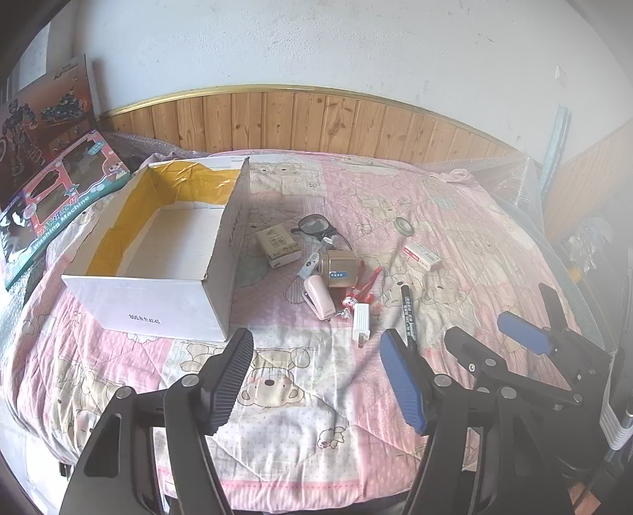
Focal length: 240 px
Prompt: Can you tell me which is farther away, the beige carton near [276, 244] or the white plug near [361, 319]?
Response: Probably the beige carton.

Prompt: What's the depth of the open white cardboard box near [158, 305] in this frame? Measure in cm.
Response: It's 22.8 cm away.

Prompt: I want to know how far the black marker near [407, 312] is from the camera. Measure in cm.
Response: Roughly 34.3 cm from the viewpoint.

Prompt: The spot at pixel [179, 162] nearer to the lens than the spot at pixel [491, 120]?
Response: yes

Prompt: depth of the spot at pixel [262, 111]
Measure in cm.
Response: 59.7 cm from the camera.

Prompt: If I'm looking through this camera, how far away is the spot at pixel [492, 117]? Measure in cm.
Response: About 59.3 cm from the camera.

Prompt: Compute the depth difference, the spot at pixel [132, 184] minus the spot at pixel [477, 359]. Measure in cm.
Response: It's 23.3 cm farther away.

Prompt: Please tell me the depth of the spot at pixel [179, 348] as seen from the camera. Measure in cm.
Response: It's roughly 27.6 cm from the lens.

